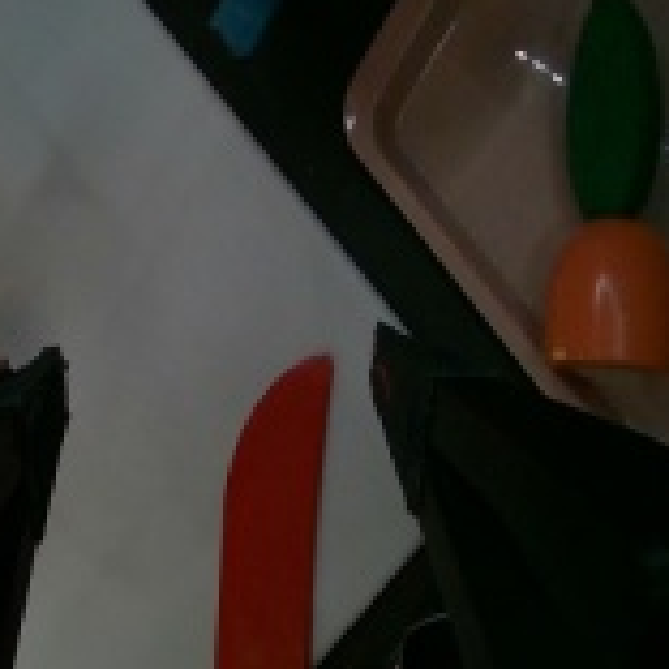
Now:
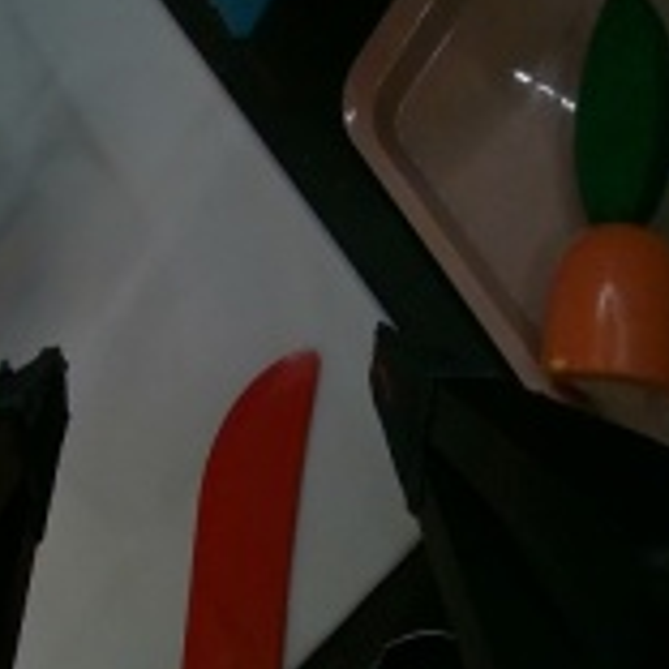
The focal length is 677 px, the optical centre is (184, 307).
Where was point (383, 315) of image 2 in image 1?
[389, 315]
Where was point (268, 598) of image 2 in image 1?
[293, 592]
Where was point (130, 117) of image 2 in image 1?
[139, 140]
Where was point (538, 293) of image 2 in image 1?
[538, 285]
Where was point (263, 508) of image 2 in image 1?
[285, 507]
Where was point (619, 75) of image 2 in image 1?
[606, 76]
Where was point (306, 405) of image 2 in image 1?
[322, 406]
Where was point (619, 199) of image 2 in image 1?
[610, 194]
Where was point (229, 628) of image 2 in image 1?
[258, 623]
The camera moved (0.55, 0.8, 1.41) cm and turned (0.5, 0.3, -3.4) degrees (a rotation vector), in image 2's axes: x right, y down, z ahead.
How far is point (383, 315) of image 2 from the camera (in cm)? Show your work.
In image 1: (389, 315)
Lens distortion: small
Corrected for the turn = (389, 315) rotated by (-0.5, -0.3, 3.4) degrees = (384, 333)
Shift in y = 333 - 315 = 18 px
Pixels from centre = 333 - 307 = 26 px
Depth = (focal length × move down - pixels from centre × move ahead) / shift = (677 × 0.8 - 26 × 1.41) / 18 = (541.6 - 36.66) / 18 = 504.94 / 18 = 28.1 cm
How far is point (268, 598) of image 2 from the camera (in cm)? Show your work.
In image 1: (293, 592)
Lens distortion: small, but non-square pixels can throw off triangulation
Depth ≈ 27.7 cm
